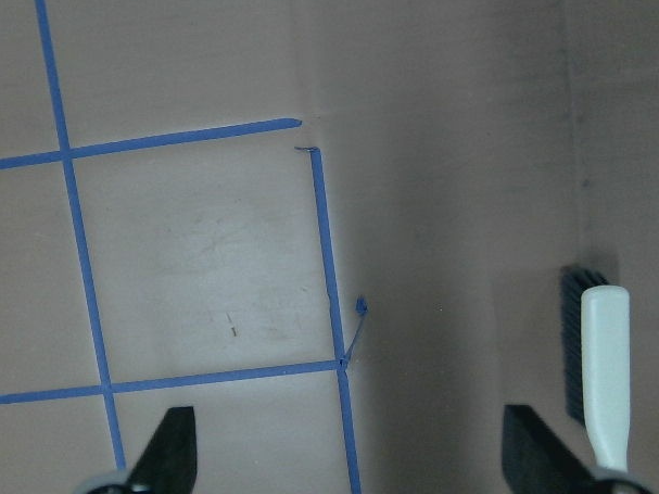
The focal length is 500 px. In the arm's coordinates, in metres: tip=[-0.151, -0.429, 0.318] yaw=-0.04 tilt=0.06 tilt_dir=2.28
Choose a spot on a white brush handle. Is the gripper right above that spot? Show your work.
White brush handle: pixel (605, 303)
Where the gripper would land: (345, 272)
Offset right in the picture: about 0.218 m
Offset up in the picture: about -0.023 m
Picture right, in the arm's axes = (cos(yaw), sin(yaw)) = (cos(-0.04), sin(-0.04)) = (0.999, -0.040)
Picture up, in the arm's axes = (-sin(yaw), cos(yaw)) = (0.040, 0.999)
Move = offset right * picture right + offset up * picture up = 0.218 * (0.999, -0.040) + (-0.023) * (0.040, 0.999) = (0.217, -0.032) m
Goal = tip + move = (-0.151, -0.429) + (0.217, -0.032) = (0.066, -0.461) m
Length of the move = sqrt(0.217^2 + (-0.032)^2) = 0.219 m
Lined up (within 0.02 m)? 0.219 >= 0.02, so no
